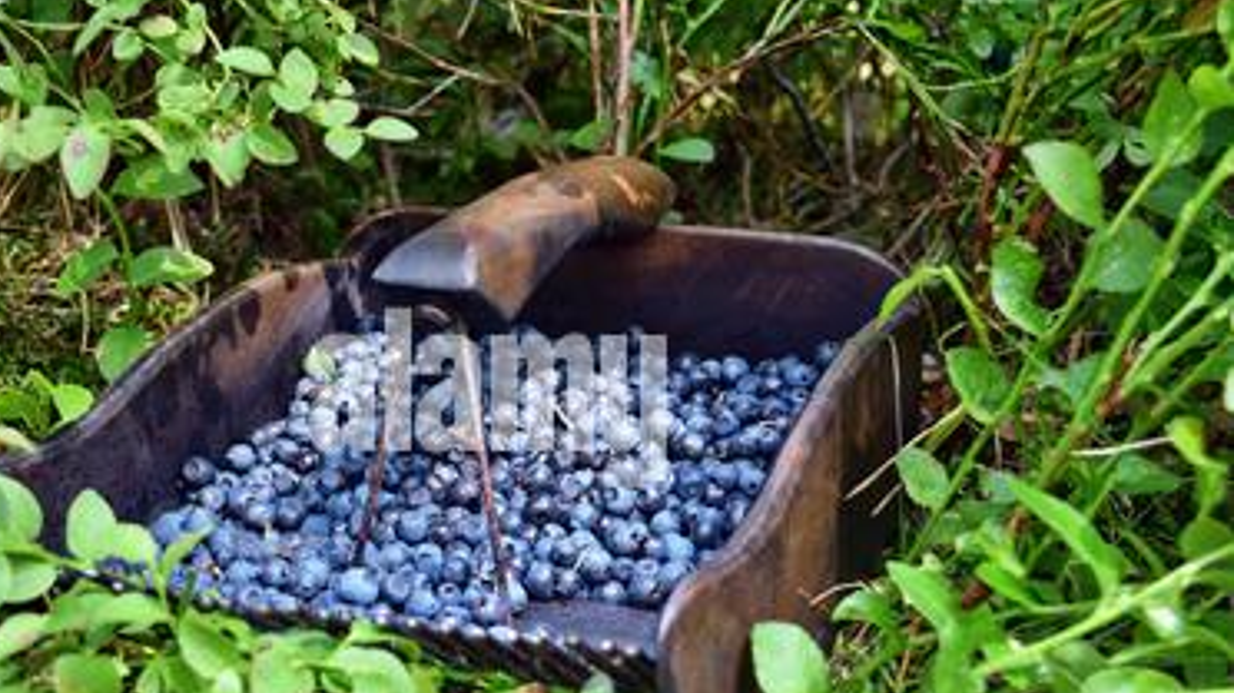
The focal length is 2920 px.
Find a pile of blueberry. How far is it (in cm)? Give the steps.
Pixel: (532, 485)
Opposite edges: (167, 545), (777, 445)
Size in pixels = √((777 - 167)² + (545 - 445)²) = 618 px
True size ≈ 15.0 cm
Depth = focal length × true size / size in pixels = 2920 × 15.0 / 618 = 70.9 cm
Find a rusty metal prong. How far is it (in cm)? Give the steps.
Pixel: (482, 455)
Opposite edges: (459, 316), (505, 598)
Size in pixels = √((505 - 459)² + (598 - 316)²) = 286 px
True size ≈ 6.4 cm
Depth = focal length × true size / size in pixels = 2920 × 6.4 / 286 = 65.3 cm
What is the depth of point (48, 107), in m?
0.689
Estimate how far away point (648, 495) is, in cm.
70.7
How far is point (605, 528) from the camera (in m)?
0.694
